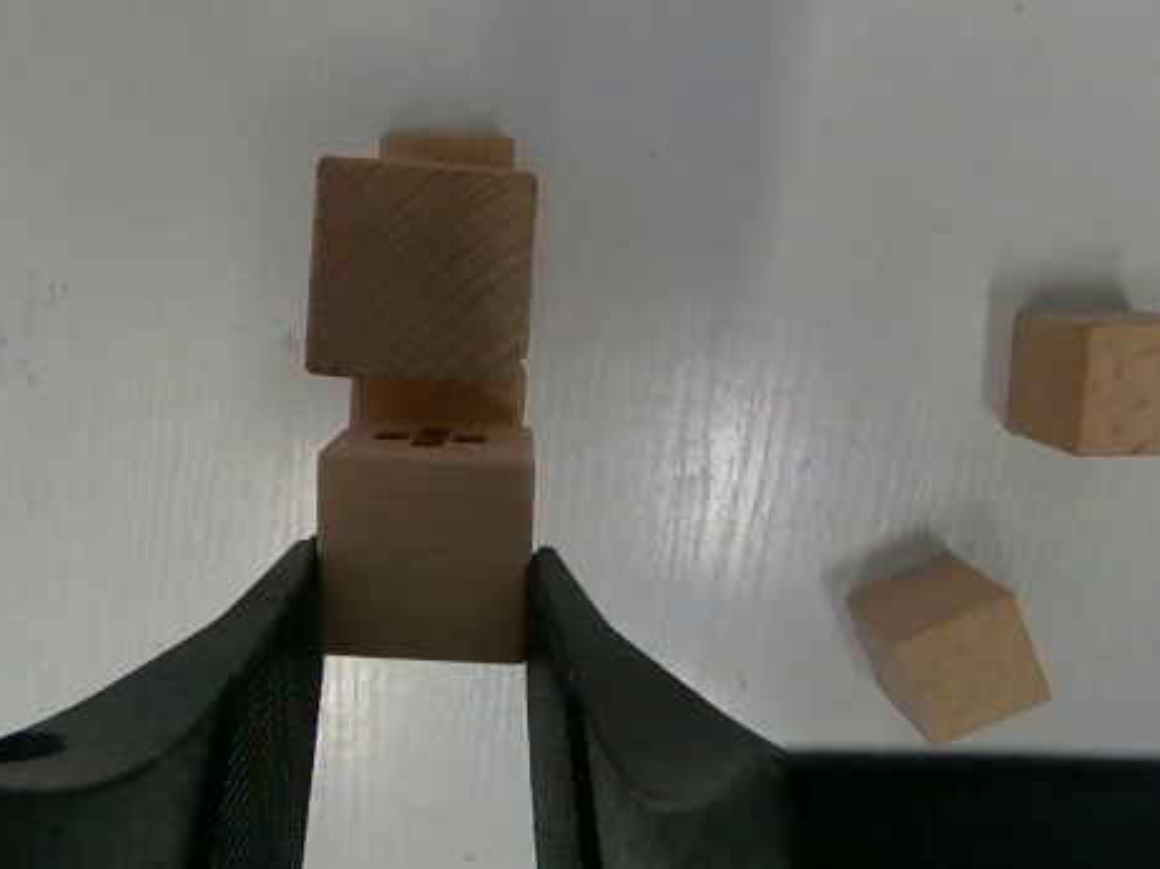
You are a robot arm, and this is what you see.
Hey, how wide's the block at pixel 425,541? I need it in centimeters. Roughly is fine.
About 3cm
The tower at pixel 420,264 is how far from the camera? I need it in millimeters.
About 134mm
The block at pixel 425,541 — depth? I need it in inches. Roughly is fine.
About 5in
